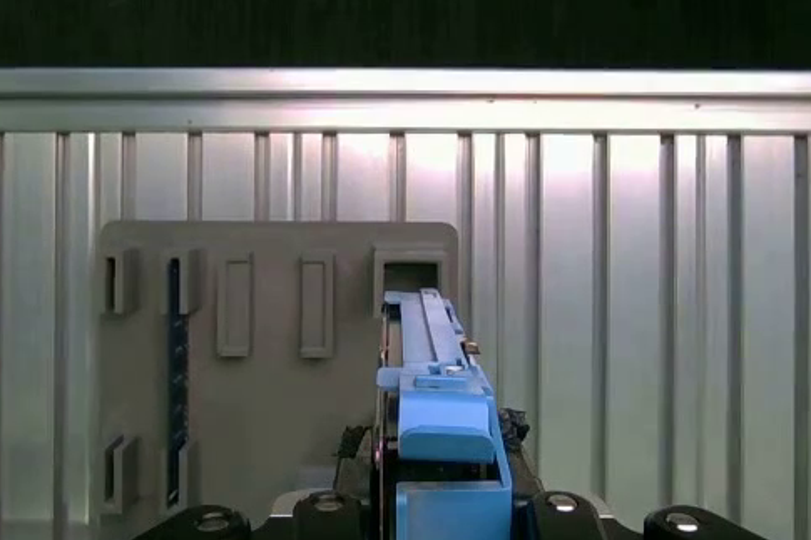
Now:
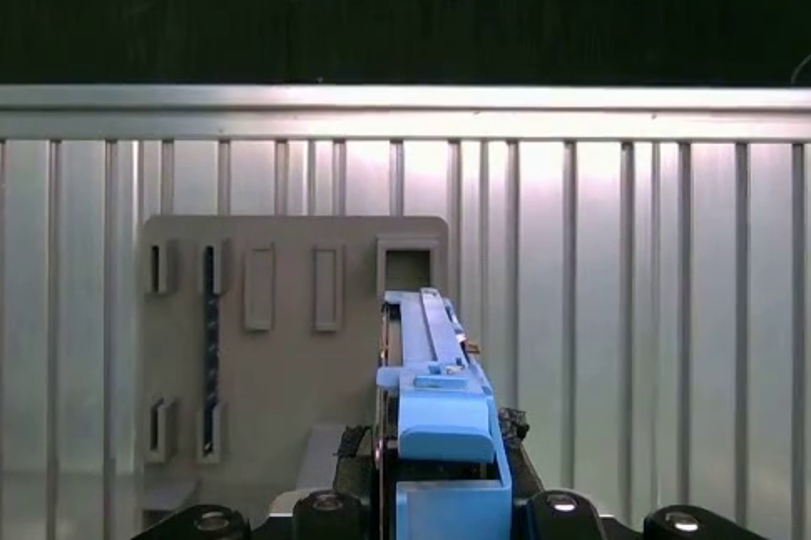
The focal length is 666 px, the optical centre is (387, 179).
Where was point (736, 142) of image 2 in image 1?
[795, 135]
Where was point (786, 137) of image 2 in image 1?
out of view
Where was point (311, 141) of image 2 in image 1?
[297, 133]
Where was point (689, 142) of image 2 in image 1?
[740, 135]
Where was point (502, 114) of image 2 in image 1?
[521, 102]
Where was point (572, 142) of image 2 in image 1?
[603, 135]
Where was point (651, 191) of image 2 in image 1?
[695, 191]
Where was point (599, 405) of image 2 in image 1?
[635, 443]
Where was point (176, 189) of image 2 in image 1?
[138, 191]
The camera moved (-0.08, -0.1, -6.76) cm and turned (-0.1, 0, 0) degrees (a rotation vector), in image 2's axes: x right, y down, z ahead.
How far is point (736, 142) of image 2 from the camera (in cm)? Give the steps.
In image 1: (795, 135)
Lens distortion: small
Without the rotation = (795, 135) rotated by (0.1, 0, 0) degrees = (795, 134)
Parallax in x = 795 - 736 = 59 px
Pixels from centre = 795 - 387 = 408 px
Depth = (focal length * move right - pixels from centre * move ahead) / parallax = (666 * (-0.08) - 408 * (-6.76)) / 59 = (-53.28 - (-2758.08)) / 59 = 2704.8 / 59 = 45.8 cm
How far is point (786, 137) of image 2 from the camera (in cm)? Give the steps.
In image 1: out of view, so can't triangulate
Depth ~ 45.3 cm
